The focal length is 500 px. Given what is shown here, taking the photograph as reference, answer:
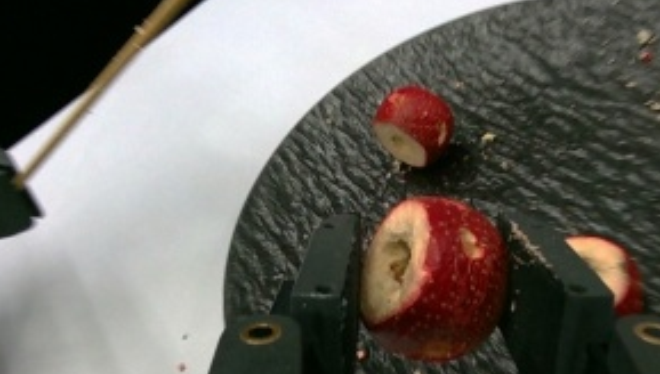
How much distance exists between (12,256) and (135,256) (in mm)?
126

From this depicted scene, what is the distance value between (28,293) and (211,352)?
163 millimetres

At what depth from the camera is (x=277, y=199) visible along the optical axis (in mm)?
216

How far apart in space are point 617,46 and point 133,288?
247 millimetres

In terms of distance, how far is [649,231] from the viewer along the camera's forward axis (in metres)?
0.136

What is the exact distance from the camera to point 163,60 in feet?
1.500

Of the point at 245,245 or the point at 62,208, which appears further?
the point at 62,208

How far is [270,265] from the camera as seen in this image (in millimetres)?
194

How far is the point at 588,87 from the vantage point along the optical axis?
0.181m

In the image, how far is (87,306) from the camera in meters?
0.269

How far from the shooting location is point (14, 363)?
26.8 cm

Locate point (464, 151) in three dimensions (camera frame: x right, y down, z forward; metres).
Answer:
(0.054, -0.014, 0.194)

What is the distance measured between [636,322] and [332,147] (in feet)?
0.562

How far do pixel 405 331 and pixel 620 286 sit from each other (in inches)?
2.43

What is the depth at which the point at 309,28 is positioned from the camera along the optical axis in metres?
0.361

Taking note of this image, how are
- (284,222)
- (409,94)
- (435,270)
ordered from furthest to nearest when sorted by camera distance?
(284,222)
(409,94)
(435,270)

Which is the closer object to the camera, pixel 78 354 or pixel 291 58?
pixel 78 354

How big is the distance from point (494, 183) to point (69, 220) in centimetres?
28.3

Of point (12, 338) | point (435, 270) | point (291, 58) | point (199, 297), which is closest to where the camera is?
point (435, 270)

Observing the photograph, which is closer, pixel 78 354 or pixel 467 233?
pixel 467 233

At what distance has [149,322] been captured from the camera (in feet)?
0.776

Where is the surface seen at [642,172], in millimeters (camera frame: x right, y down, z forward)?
(100, -5, 149)

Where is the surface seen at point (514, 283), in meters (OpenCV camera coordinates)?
(0.033, 0.017, 0.085)
